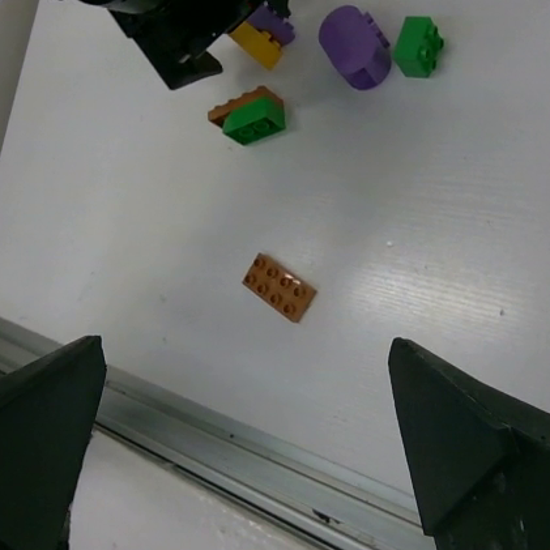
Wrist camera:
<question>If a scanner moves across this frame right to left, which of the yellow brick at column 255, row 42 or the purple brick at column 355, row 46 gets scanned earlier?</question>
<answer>The purple brick.</answer>
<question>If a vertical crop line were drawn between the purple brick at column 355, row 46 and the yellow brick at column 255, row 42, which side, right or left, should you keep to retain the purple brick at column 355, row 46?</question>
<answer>Right.</answer>
